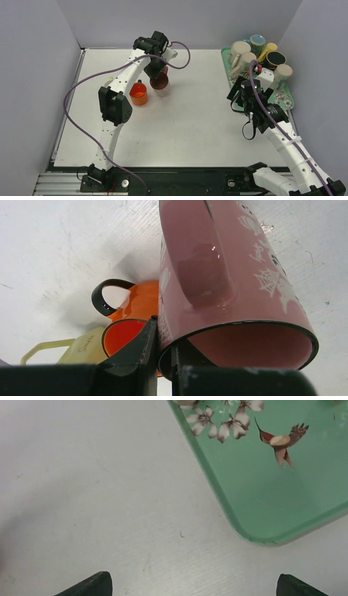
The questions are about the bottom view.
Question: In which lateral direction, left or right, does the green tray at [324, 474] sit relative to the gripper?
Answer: right

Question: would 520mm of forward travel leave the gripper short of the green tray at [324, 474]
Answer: nope

